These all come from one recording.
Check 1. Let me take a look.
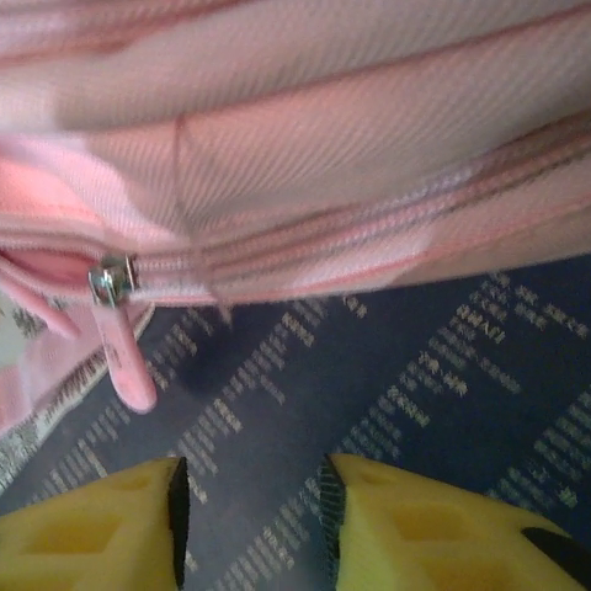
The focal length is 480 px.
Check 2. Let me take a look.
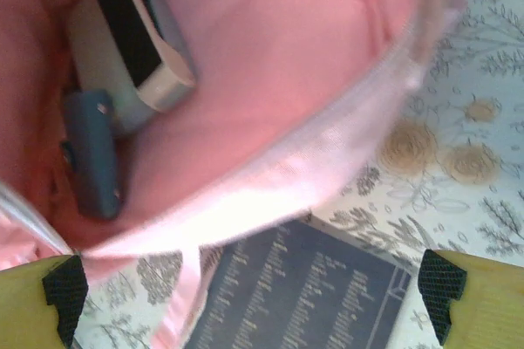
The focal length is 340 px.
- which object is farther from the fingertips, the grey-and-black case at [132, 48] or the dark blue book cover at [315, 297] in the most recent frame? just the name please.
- The grey-and-black case.
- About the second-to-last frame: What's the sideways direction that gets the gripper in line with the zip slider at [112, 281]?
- Left.
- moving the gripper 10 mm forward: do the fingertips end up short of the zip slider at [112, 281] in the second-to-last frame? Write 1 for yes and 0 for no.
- 1
